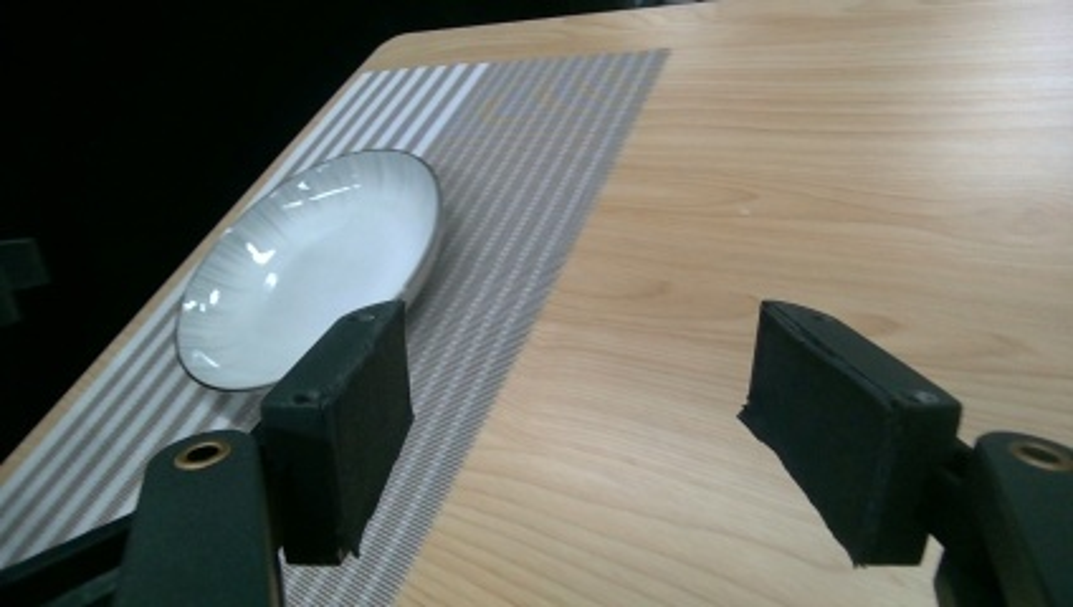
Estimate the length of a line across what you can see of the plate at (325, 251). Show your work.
Real span ≈ 17.4 cm
Edges: (175, 342), (435, 190)
Span in the image = sqrt((435 - 175)^2 + (342 - 190)^2) = 301 px
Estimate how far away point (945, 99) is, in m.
0.265
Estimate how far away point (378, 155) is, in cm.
36.1
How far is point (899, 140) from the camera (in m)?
0.260
